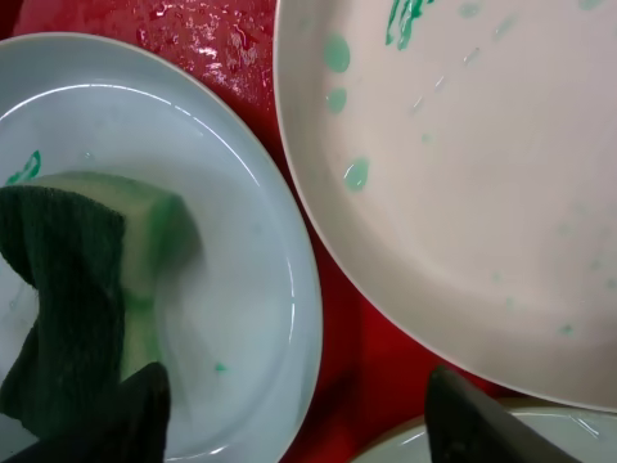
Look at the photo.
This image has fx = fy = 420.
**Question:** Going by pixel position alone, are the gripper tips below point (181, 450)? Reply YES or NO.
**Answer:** NO

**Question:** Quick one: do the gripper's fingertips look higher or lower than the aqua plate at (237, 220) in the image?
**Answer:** lower

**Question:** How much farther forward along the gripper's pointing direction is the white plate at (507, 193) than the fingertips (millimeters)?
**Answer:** 53 millimeters

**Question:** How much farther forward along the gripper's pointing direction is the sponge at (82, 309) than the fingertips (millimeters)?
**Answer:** 45 millimeters

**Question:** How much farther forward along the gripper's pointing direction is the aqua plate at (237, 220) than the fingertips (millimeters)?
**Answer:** 68 millimeters

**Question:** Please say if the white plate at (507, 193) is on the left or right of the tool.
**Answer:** right

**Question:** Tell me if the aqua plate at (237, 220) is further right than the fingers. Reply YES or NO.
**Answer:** NO

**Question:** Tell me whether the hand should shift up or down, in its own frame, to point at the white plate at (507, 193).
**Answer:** up

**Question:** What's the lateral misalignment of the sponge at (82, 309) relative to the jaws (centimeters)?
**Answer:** left by 7.3 centimeters

